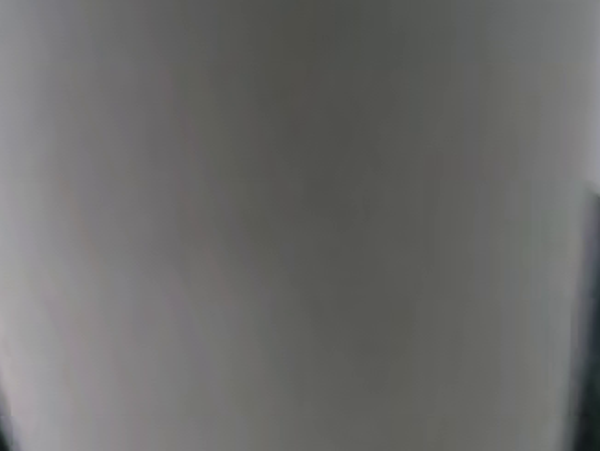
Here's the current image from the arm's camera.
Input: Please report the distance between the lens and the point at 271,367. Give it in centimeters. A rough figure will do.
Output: 6 cm
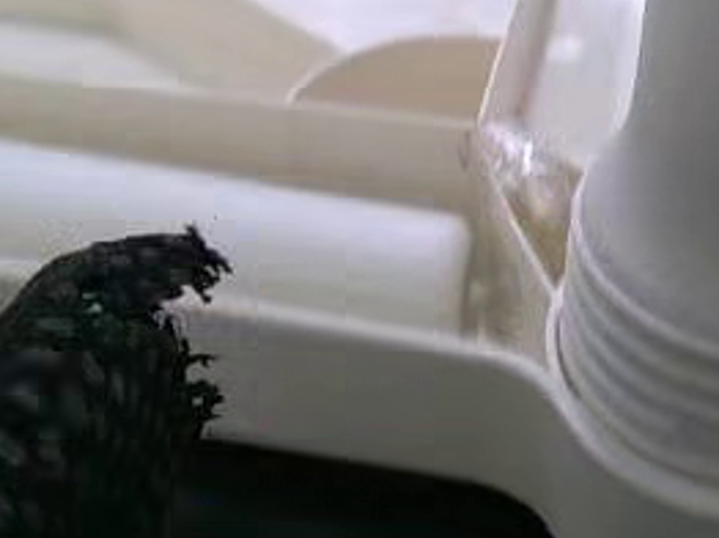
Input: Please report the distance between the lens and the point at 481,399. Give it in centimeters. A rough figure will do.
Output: 15 cm
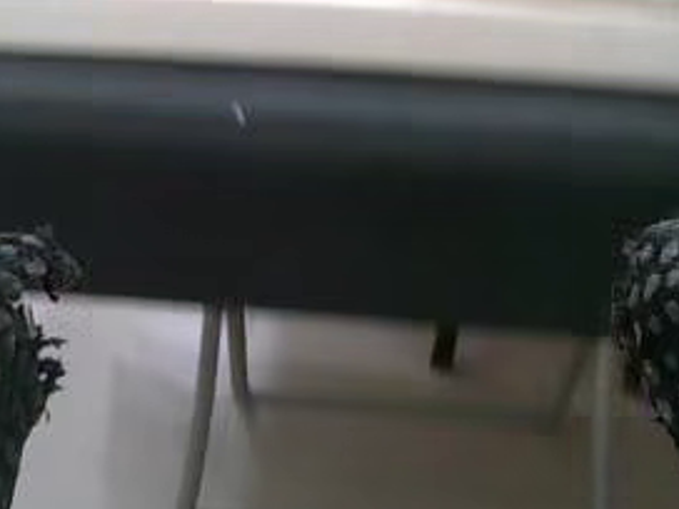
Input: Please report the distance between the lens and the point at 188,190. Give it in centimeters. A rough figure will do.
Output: 45 cm
